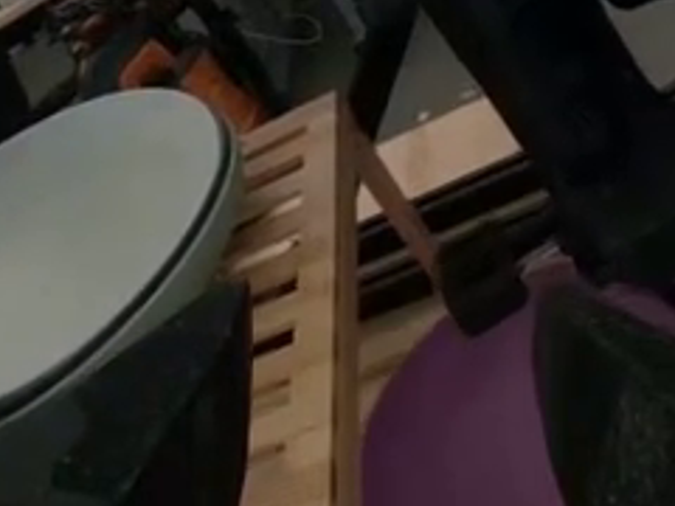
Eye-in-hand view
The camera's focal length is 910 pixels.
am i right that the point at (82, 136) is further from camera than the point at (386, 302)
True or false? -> False
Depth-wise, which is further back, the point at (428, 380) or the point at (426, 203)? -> point at (426, 203)
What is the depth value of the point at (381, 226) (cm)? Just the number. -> 60.5
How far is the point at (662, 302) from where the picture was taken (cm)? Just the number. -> 40.8
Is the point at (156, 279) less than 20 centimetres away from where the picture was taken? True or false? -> False
